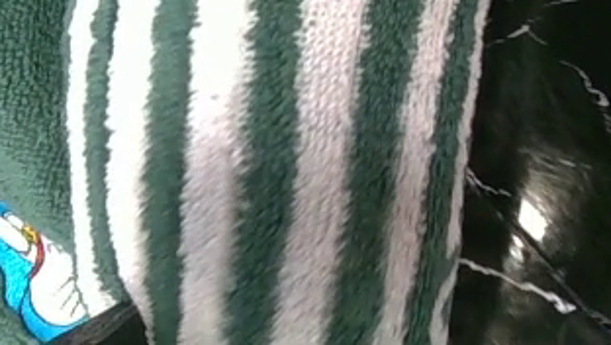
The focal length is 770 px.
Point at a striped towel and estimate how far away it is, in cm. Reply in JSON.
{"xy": [279, 10], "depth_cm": 11.5}
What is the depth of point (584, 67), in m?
0.152
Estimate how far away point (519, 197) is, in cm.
16.4
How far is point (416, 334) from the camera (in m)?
0.136
